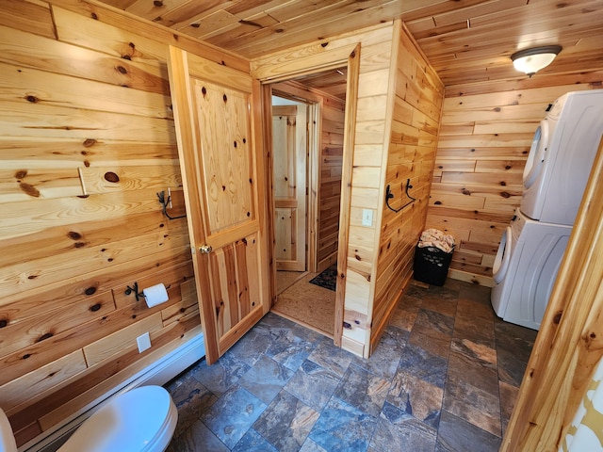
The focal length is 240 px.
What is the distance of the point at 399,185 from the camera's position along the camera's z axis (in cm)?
176

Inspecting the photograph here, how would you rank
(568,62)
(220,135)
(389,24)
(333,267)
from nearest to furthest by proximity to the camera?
(389,24)
(220,135)
(568,62)
(333,267)

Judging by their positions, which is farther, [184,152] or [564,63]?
[564,63]

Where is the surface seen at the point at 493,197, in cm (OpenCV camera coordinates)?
(207, -31, 262)

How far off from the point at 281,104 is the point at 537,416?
2939 millimetres

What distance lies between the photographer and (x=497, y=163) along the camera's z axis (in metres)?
2.55

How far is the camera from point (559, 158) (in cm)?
176

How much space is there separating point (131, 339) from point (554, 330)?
1.92 m

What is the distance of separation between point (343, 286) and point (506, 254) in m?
1.56

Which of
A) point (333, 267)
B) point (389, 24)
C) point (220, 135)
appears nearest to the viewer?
point (389, 24)

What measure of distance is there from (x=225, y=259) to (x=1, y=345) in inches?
40.8

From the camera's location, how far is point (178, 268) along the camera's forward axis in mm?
1605

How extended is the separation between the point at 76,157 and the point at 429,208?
10.6 feet

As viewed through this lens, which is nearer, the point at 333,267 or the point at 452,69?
the point at 452,69

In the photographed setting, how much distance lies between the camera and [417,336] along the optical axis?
2.03 m

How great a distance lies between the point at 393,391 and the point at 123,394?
5.07ft

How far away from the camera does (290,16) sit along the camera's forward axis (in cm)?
120

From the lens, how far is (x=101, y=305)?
4.20 feet

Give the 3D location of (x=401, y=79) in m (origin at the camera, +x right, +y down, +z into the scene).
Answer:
(0.58, -0.85, 1.40)

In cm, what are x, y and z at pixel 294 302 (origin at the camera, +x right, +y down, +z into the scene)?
(-7, 80, 253)

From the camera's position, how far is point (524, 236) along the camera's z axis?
195 cm

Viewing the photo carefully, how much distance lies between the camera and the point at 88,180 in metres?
1.16

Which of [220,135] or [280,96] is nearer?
[220,135]
